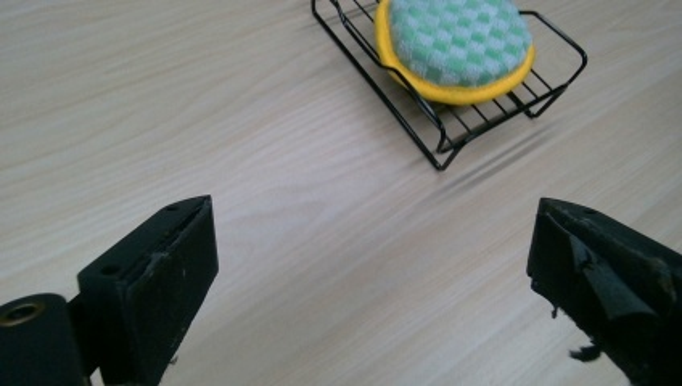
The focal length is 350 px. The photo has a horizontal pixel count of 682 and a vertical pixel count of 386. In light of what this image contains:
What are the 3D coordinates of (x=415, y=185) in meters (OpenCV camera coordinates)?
(0.056, -0.006, 0.262)

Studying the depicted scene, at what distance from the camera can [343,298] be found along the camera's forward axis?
22.4 cm

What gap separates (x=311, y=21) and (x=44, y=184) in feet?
0.81

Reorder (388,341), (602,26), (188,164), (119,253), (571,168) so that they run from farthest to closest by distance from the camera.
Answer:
(602,26), (571,168), (188,164), (388,341), (119,253)

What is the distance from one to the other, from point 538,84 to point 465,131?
9.6cm

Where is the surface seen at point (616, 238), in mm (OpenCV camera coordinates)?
(54, 9, 68)

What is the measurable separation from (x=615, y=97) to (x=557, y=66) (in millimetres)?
58

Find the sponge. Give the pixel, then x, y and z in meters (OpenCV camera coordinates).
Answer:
(456,44), at (0.078, -0.102, 0.237)

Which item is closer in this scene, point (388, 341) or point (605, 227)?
point (605, 227)

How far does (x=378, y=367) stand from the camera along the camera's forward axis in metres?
0.21

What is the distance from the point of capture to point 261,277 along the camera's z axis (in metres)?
0.22

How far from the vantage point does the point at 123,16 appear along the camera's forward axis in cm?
30.5

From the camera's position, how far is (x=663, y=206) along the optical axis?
27.4cm

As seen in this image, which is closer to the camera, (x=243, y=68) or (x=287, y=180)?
(x=287, y=180)

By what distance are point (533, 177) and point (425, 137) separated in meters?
0.09

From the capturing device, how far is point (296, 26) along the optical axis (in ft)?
1.05

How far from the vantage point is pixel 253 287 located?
221 mm

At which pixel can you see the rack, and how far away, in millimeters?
(438, 148), 253 millimeters

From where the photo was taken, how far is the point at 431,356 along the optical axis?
214 mm
